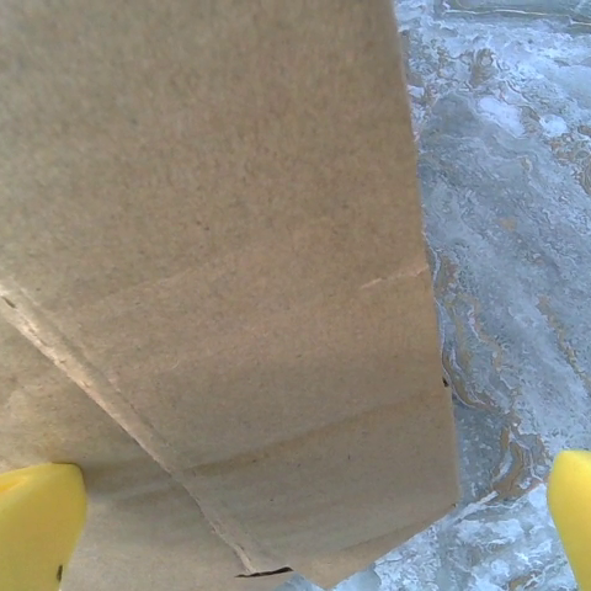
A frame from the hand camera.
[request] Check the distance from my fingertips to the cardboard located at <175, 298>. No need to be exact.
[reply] Roughly 0.05 metres.
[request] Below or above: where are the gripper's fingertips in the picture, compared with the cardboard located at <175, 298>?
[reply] Below.
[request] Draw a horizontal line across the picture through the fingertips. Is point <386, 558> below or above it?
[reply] Below.
